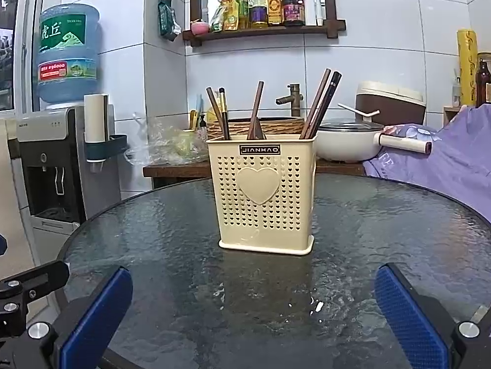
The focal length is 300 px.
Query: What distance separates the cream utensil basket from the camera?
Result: 15.3 in or so.
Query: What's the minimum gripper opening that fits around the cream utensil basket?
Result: Somewhere near 5.2 in.
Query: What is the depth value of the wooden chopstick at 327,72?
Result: The depth is 16.5 in.
